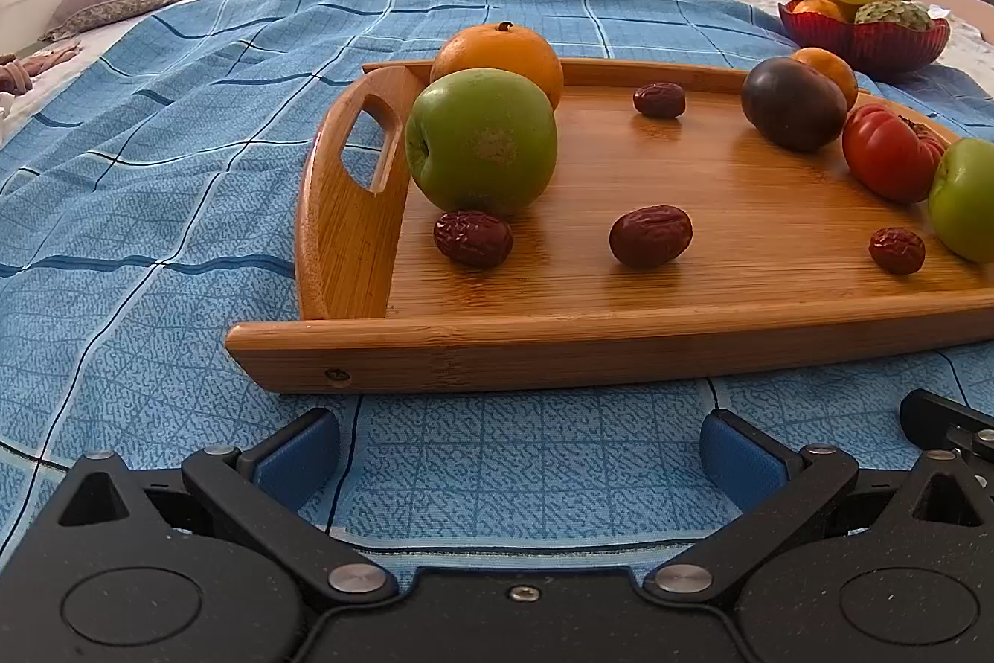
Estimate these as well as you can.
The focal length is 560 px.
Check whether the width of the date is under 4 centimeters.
Yep.
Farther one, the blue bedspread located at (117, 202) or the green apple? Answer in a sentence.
The blue bedspread is farther.
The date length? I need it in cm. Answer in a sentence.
It's 2.8 centimeters long.
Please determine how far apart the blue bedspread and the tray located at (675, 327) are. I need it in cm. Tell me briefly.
approx 27.9 centimeters
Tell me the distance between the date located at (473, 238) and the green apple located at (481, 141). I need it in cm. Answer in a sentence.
I get 3.4 centimeters.
